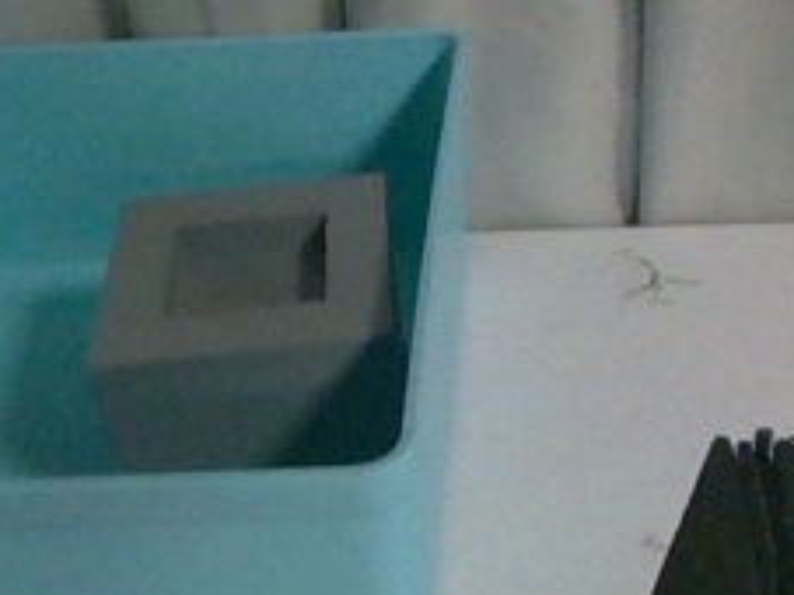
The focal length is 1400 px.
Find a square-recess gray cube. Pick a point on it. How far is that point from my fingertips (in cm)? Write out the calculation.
Where the fingertips would meet: pixel (695, 469), depth ≈ 10.0 cm
Square-recess gray cube: pixel (246, 299), depth ≈ 43.7 cm
Ahead = object depth - fingertip depth = 43.7 - 10.0 = 33.7 cm
Right of the fingertips ≈ -11.4 cm
Down from the fingertips ≈ 2.2 cm
Straight-line distance = √(ahead² + right² + down²) = √(33.7² + (-11.4)² + 2.2²) = 35.6 cm
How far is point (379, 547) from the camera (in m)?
0.354
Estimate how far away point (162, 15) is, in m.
0.535
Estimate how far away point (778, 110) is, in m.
0.559
